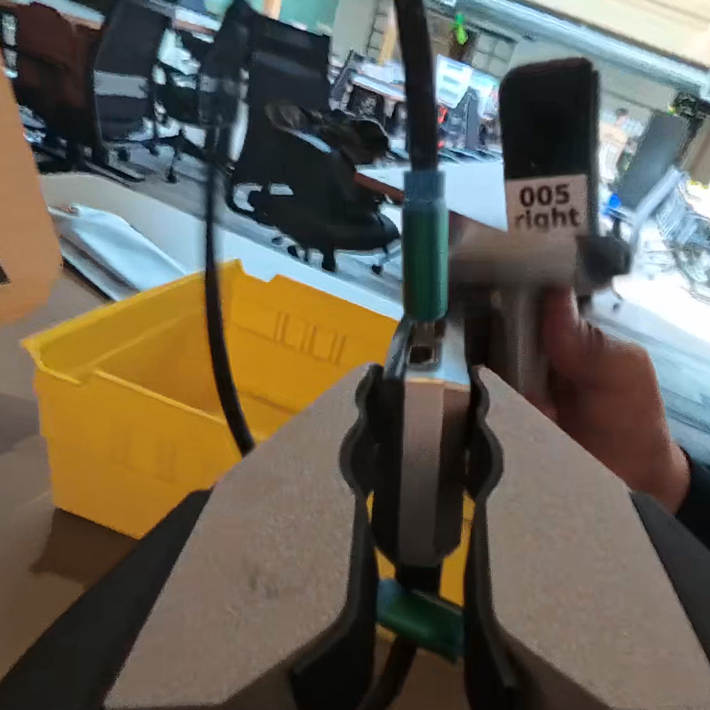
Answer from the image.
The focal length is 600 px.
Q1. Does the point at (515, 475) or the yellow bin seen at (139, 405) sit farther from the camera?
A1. The yellow bin seen at (139, 405)

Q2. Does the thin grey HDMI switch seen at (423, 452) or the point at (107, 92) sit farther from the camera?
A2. The point at (107, 92)

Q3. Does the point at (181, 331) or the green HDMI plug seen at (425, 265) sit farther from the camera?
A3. The point at (181, 331)

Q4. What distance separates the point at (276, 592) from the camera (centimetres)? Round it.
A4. About 8 centimetres

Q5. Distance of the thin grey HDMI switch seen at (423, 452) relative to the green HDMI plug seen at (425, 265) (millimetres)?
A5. About 45 millimetres

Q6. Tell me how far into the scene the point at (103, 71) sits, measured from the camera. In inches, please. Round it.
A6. About 106 inches

